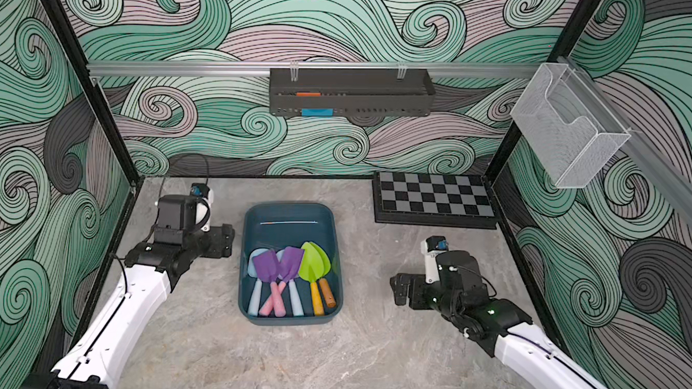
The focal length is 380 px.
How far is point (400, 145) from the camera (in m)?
1.191
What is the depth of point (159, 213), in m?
0.622
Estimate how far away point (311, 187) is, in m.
1.214
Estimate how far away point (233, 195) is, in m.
1.205
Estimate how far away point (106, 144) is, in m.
1.115
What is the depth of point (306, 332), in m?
0.900
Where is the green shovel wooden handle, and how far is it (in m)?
(323, 255), 1.022 m
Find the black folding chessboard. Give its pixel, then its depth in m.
(452, 199), 1.125 m
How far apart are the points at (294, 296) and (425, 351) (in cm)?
33.3
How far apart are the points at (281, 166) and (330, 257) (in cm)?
38.3
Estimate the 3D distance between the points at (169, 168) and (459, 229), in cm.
93.7
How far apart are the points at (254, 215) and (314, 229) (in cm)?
17.9
